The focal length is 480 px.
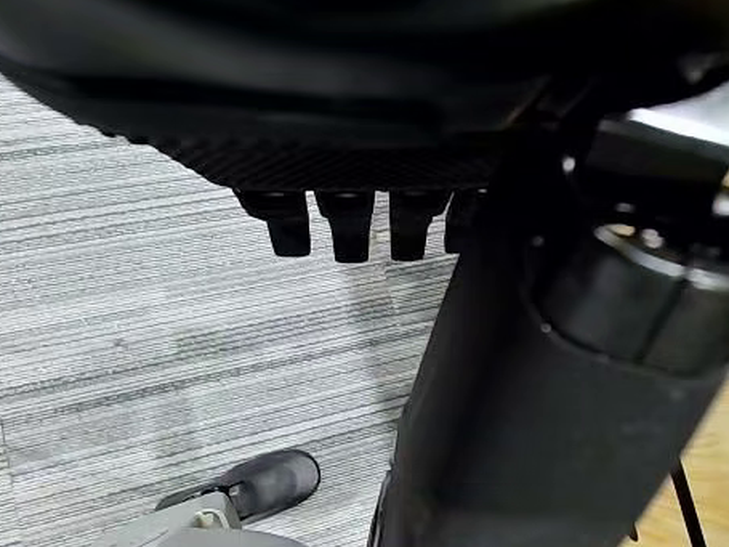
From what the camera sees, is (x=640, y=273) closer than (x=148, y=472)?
Yes

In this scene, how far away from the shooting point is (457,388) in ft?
0.199

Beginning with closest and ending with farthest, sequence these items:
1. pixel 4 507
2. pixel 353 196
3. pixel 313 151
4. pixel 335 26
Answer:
pixel 335 26
pixel 313 151
pixel 353 196
pixel 4 507

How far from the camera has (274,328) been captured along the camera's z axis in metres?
0.634

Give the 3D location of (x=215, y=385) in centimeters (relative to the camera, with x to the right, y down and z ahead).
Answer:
(-18.6, 14.2, 60.7)

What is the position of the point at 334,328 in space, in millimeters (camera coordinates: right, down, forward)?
(-39, 74, 645)

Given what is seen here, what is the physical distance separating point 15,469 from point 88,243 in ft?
0.905

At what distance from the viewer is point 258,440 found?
59.9cm

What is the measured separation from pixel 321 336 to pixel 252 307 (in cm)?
9.6

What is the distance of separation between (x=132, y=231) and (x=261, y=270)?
165mm

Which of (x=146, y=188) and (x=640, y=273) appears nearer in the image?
(x=640, y=273)

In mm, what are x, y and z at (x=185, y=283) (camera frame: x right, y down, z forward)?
(-226, 14, 631)

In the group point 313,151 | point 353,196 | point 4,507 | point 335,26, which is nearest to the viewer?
point 335,26

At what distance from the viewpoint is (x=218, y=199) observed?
26.04 inches

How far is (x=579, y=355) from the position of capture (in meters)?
0.050

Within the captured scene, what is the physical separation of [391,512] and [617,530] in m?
0.036

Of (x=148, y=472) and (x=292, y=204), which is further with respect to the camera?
(x=148, y=472)

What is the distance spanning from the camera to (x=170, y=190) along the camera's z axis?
2.149ft

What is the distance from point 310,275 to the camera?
0.657 m

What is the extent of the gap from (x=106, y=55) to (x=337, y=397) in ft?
1.984

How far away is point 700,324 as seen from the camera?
0.045m

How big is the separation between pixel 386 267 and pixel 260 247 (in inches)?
6.74

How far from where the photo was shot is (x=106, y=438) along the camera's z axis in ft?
1.891
